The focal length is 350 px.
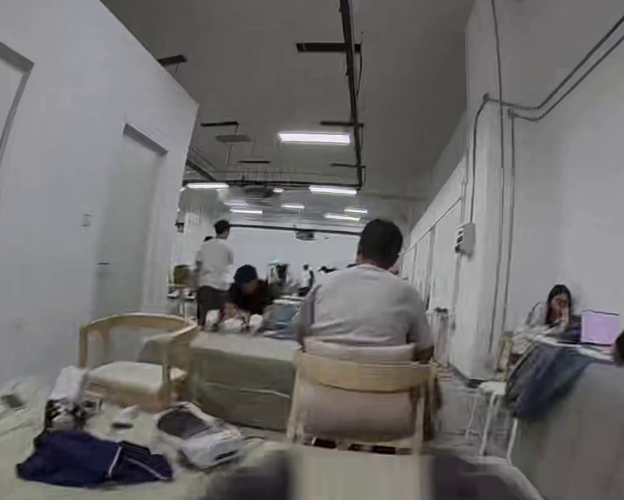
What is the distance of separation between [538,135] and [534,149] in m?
0.220

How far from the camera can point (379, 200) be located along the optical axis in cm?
821.1

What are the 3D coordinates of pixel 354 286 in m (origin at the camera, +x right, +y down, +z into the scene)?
(0.166, 0.141, 1.337)

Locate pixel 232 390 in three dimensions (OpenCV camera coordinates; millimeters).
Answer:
(-531, 874, 2054)

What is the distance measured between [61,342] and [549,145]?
503.7 cm

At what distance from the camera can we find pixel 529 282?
3.186 metres

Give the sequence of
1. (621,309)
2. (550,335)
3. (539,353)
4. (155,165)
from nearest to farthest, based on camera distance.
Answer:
(539,353), (621,309), (550,335), (155,165)

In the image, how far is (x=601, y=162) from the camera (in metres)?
2.128

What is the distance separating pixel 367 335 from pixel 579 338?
5.168 feet

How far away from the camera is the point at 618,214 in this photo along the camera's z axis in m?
1.880

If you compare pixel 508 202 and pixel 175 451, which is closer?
pixel 175 451

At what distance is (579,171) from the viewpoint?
2.496m

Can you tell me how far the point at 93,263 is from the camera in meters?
2.703

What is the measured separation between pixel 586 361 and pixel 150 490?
1050 millimetres

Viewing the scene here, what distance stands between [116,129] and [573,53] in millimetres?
4428

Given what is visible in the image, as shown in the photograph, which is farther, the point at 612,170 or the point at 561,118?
the point at 561,118

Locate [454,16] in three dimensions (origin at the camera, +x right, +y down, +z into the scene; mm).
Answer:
(2060, -3827, 4439)

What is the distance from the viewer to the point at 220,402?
2.068 meters

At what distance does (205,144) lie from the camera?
9111 mm

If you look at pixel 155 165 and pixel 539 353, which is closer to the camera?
pixel 539 353

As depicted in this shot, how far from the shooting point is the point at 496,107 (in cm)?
353.9

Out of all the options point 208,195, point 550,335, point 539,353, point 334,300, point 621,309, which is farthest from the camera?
point 208,195

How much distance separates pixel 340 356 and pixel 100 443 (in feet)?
2.654
